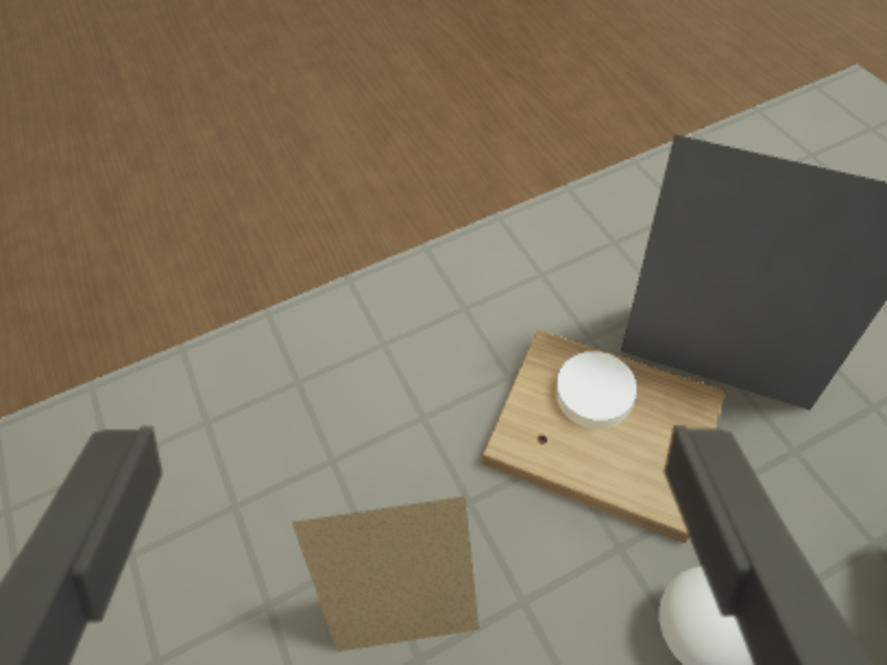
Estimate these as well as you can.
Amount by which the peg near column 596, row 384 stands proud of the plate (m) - 0.01 m
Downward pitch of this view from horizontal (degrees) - 56°
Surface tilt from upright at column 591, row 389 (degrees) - 90°
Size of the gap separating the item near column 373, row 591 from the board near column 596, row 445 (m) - 0.05 m
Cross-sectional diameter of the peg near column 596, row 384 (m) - 0.04 m
